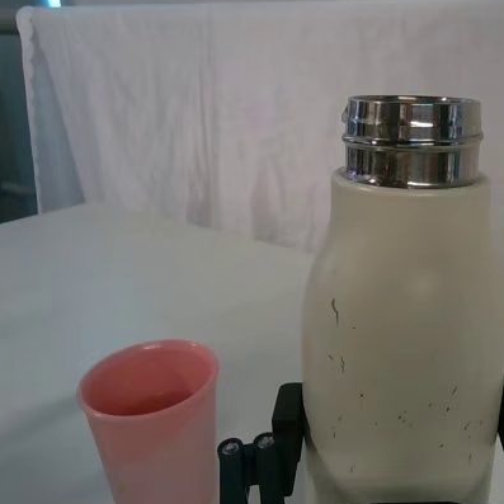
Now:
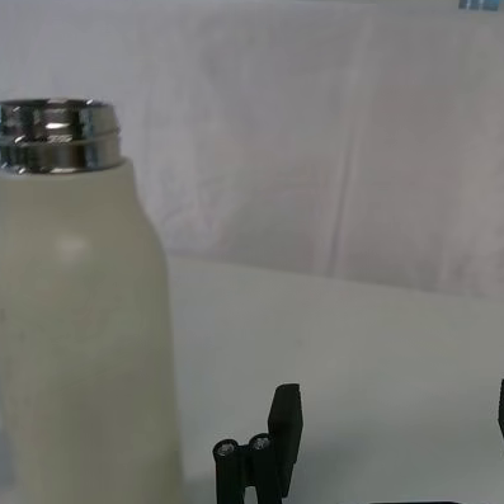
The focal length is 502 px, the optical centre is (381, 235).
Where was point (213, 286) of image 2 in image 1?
hidden
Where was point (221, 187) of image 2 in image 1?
hidden
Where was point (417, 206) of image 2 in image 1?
out of view
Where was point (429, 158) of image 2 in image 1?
out of view
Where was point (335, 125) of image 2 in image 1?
out of view
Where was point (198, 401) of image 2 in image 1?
hidden
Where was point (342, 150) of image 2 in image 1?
out of view
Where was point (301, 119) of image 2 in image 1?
out of view
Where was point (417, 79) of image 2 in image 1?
out of view
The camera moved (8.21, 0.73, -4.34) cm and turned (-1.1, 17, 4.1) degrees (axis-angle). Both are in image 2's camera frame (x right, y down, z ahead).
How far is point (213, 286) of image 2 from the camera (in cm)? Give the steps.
In image 1: hidden, so can't triangulate
Estimated depth ≈ 55.5 cm
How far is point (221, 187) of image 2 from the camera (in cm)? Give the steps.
In image 1: hidden, so can't triangulate
Estimated depth ≈ 64.8 cm
